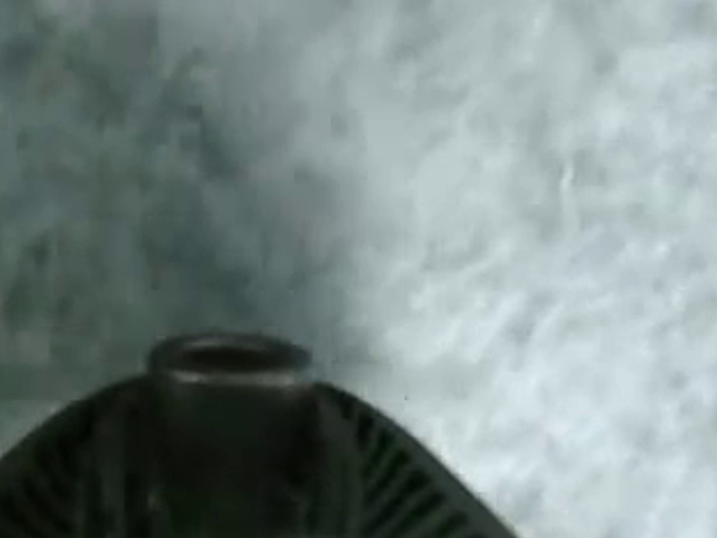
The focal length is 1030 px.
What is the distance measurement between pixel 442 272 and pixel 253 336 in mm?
31

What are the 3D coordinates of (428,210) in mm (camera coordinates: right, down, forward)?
(9, -7, 131)

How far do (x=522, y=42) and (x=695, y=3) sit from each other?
0.95 inches

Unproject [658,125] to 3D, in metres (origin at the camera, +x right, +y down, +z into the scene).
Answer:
(0.039, -0.019, 0.137)

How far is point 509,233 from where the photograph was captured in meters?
0.133

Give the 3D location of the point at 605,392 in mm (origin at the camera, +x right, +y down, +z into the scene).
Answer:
(31, 16, 136)

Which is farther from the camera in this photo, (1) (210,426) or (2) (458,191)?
(2) (458,191)

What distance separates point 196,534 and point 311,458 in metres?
0.014

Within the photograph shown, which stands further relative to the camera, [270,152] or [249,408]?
[270,152]

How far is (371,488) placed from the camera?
0.105 metres

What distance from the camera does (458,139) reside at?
13.1 cm

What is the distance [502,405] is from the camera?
0.133m

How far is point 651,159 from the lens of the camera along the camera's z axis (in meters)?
0.137

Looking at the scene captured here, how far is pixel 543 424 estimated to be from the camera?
13.5 cm

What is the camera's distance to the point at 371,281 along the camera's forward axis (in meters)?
0.130

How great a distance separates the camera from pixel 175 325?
125 millimetres

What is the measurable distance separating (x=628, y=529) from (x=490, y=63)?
6.2 centimetres

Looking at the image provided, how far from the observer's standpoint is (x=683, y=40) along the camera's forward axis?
0.451 feet

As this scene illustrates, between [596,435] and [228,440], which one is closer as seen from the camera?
[228,440]

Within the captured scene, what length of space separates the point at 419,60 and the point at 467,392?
4.2cm
